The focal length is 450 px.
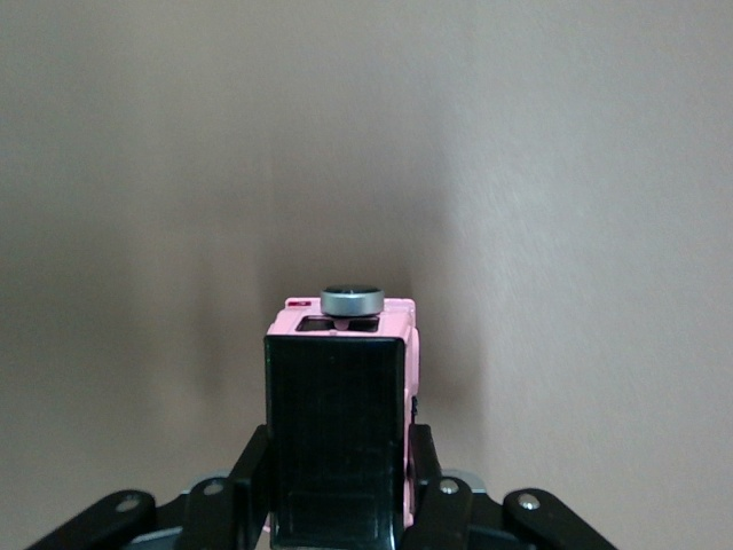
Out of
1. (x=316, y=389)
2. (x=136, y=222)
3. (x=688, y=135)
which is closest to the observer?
(x=316, y=389)

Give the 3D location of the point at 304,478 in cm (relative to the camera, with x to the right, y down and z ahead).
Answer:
(-1.8, 5.5, 12.3)

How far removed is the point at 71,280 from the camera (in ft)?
0.59

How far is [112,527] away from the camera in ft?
0.32

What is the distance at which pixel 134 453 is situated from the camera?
7.39 inches

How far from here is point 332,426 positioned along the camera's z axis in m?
0.12

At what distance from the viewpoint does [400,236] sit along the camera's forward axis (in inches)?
6.48

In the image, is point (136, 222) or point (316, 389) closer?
point (316, 389)

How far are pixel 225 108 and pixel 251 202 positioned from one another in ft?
0.12

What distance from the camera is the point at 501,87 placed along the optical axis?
15.5 cm

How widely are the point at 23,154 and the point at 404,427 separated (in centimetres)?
18.1

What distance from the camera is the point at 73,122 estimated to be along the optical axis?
172 millimetres

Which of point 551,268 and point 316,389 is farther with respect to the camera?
point 551,268

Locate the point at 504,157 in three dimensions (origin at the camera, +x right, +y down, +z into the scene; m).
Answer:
(0.048, -0.044, 0.157)

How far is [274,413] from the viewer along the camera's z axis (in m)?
0.12

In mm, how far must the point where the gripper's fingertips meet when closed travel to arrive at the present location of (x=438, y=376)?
45

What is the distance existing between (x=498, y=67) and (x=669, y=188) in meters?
0.07

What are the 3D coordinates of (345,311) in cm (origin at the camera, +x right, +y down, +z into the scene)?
(-0.7, 0.9, 13.1)

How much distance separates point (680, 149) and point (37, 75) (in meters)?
0.24

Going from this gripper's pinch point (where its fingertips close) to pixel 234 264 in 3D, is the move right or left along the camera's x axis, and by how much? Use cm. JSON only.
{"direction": "left", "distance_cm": 4.3}

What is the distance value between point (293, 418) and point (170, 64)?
0.14 metres

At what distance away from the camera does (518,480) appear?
0.17 meters

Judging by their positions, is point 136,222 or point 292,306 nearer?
point 292,306

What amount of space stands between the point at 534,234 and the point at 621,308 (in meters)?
0.04

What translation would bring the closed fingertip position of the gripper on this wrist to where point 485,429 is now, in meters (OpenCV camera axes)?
(0.055, -0.005, 0.006)

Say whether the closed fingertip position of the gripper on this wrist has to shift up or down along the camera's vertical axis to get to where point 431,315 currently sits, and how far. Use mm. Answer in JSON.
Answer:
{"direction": "up", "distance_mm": 49}

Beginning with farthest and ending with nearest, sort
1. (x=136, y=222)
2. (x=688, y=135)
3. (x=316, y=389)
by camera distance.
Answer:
(x=136, y=222) → (x=688, y=135) → (x=316, y=389)
